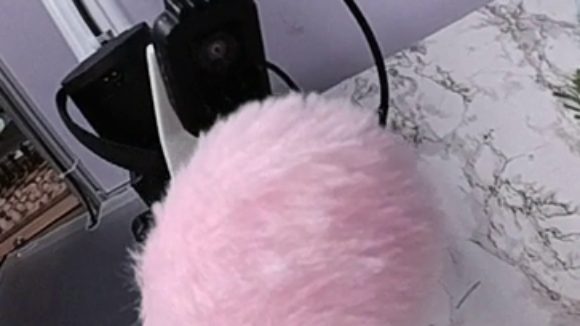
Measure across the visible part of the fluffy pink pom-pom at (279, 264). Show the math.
Physical span ~ 4.1 cm
Edge pixels: (156, 223), (424, 313)
Span in pixels = sqrt((424 - 156)**2 + (313 - 223)**2) = 283 px
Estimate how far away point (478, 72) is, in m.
0.63
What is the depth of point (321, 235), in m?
0.07
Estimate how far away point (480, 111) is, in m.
0.57
